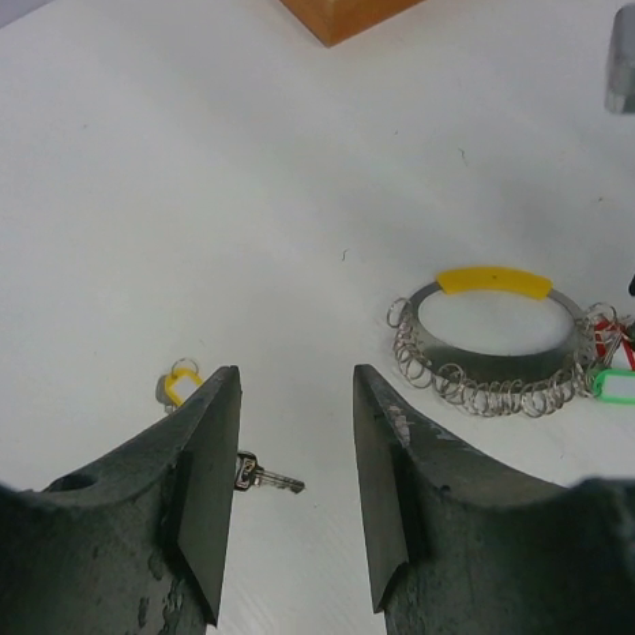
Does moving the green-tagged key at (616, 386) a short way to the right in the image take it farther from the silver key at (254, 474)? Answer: yes
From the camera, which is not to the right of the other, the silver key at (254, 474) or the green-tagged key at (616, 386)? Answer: the silver key
